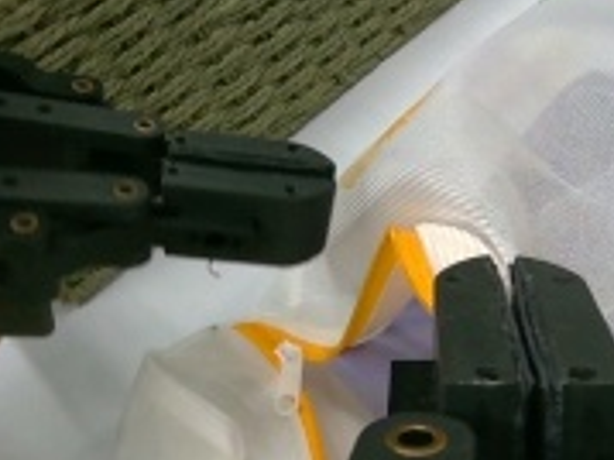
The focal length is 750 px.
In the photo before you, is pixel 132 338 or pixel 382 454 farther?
pixel 132 338

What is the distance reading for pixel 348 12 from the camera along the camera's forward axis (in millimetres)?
356

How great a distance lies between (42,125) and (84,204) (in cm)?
2.8

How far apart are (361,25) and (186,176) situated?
216 millimetres

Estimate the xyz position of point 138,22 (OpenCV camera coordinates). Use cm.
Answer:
(-6.3, -8.0, 30.8)

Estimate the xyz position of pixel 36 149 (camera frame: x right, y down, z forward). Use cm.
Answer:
(-6.0, -1.8, 18.2)

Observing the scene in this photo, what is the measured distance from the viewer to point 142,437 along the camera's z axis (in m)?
0.26

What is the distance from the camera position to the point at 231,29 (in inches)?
12.94

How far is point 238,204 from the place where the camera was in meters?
0.17

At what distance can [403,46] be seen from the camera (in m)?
0.38

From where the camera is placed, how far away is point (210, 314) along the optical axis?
302 mm

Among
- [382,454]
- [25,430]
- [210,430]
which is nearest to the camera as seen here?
[382,454]

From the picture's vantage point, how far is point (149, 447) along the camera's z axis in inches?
10.27

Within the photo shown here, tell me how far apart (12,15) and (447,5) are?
0.674 ft

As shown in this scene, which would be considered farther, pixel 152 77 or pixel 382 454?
pixel 152 77

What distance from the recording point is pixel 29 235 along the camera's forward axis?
16.1 cm

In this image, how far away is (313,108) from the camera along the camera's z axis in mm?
364

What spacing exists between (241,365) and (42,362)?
102 mm

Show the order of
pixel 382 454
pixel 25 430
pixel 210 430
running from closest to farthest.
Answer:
pixel 382 454
pixel 210 430
pixel 25 430

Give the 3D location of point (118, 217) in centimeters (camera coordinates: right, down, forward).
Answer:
(-3.8, -0.2, 16.5)
